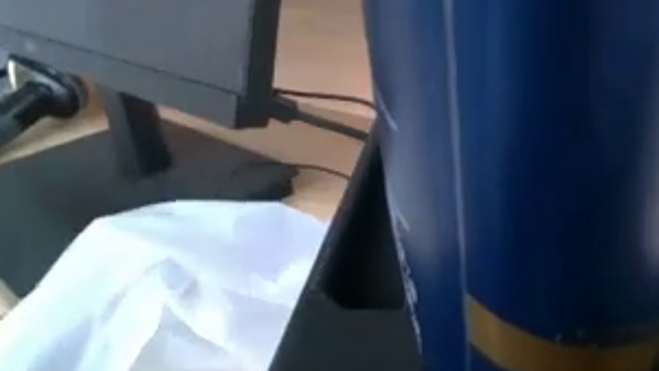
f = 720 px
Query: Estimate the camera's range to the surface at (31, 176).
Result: 58 cm.
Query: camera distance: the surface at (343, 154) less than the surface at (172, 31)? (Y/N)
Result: N.
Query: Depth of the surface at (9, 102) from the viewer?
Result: 70 cm.
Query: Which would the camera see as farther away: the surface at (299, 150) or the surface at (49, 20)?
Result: The surface at (299, 150).
